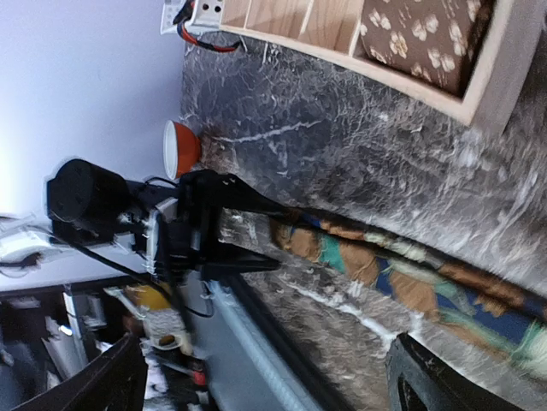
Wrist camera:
measured depth of the spot at [402, 19]: 9.9 cm
Euclidean the spot at [148, 197]–the spot at [361, 364]: 25.6 cm
camera range to the spot at [64, 309]: 81.7 cm
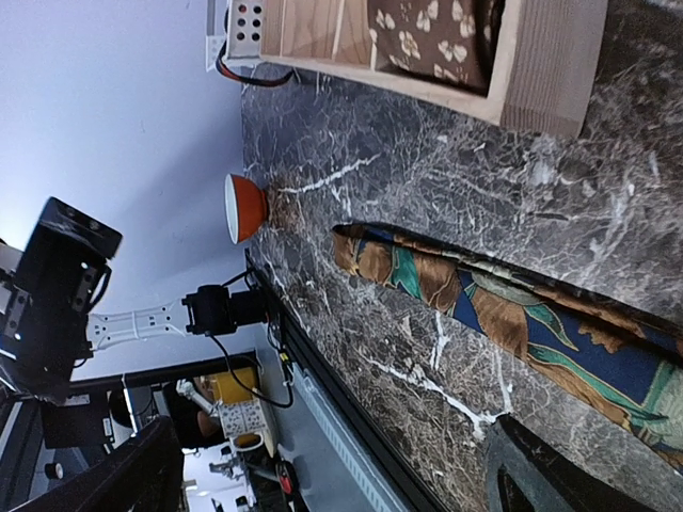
measured depth of the spot at [359, 399]: 35.6 cm
Euclidean the spot at [395, 45]–the spot at [481, 370]: 17.0 cm
camera range to the spot at [109, 310]: 74.0 cm
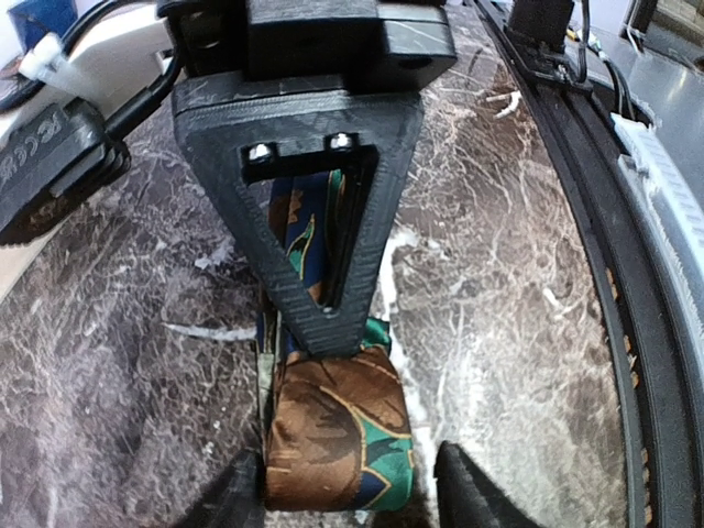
measured depth of the spot at [48, 343]: 12.6 cm
Euclidean the spot at [266, 24]–the spot at [147, 77]: 6.1 cm
camera range to the spot at [124, 430]: 10.9 cm
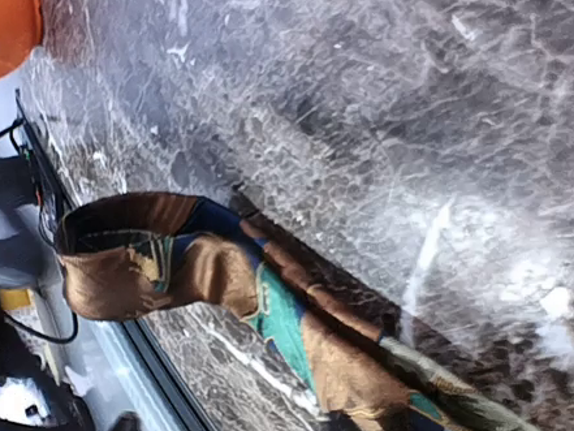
measured depth of the spot at [500, 417]: 8.6 cm
Euclidean the spot at [500, 417]–the spot at [531, 358]: 1.5 cm
camera range to the spot at [480, 397]: 8.9 cm
